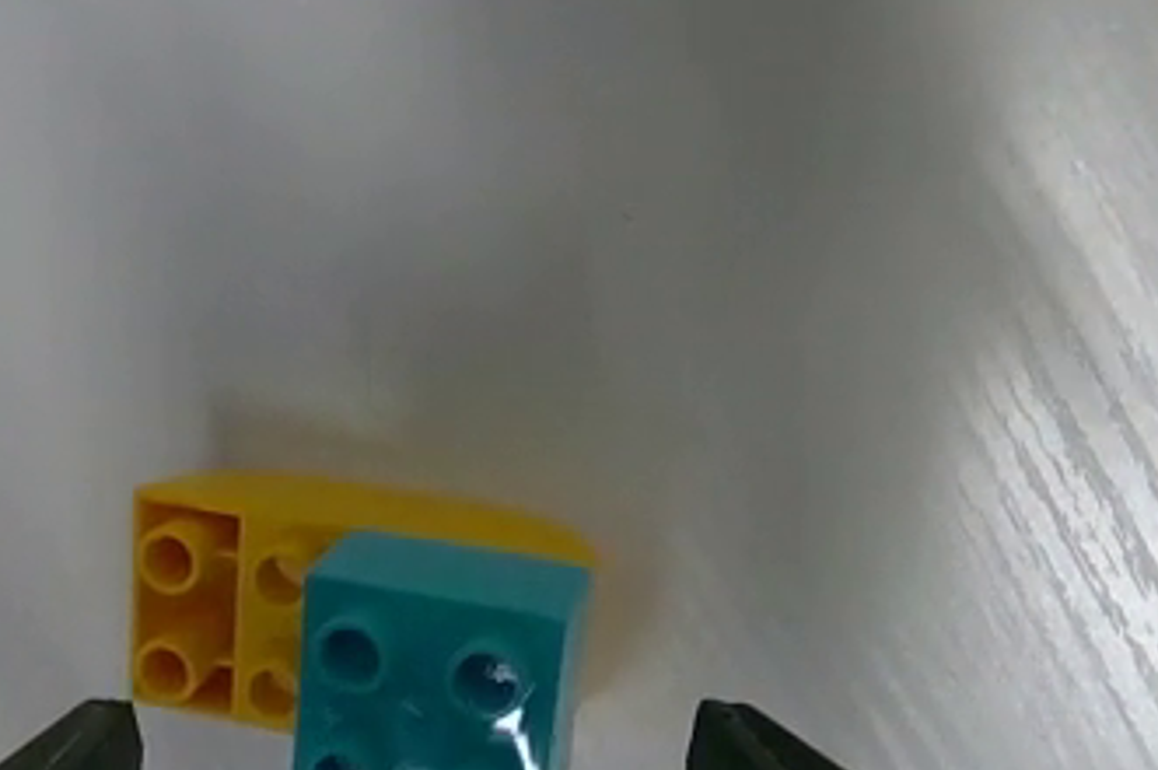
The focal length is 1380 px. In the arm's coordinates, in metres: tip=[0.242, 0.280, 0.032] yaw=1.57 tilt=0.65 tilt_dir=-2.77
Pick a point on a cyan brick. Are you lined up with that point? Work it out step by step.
Cyan brick: at (439, 687)
Where the gripper would land if it went straight down: (432, 701)
Gap right in the picture ≈ 0.001 m
Gap up in the picture ≈ 0.002 m
Picture right, in the arm's axes = (cos(yaw), sin(yaw)) = (cos(1.57), sin(1.57)) = (0.001, 1.000)
Picture up, in the arm's axes = (-sin(yaw), cos(yaw)) = (-1.000, 0.001)
Move = gap right × picture right + gap up × picture up = 0.001 × (0.001, 1.000) + 0.002 × (-1.000, 0.001) = (-0.002, 0.001) m
New position = tip + move = (0.242, 0.280) + (-0.002, 0.001) = (0.240, 0.281) m
Length of the move = √((-0.002)² + 0.001²) = 0.002 m
Lined up (within 0.02 m)? 0.002 < 0.02, so yes
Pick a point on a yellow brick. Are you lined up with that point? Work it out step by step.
Yellow brick: at (204, 600)
Where the gripper would land if it went straight down: (432, 701)
Gap right in the picture ≈ -0.037 m
Gap up in the picture ≈ 0.003 m
Picture right, in the arm's axes = (cos(yaw), sin(yaw)) = (cos(1.57), sin(1.57)) = (0.001, 1.000)
Picture up, in the arm's axes = (-sin(yaw), cos(yaw)) = (-1.000, 0.001)
Move = gap right × picture right + gap up × picture up = -0.037 × (0.001, 1.000) + 0.003 × (-1.000, 0.001) = (-0.003, -0.037) m
New position = tip + move = (0.242, 0.280) + (-0.003, -0.037) = (0.239, 0.243) m
Length of the move = √((-0.003)² + (-0.037)²) = 0.037 m
Lined up (within 0.02 m)? 0.037 ≥ 0.02, so no
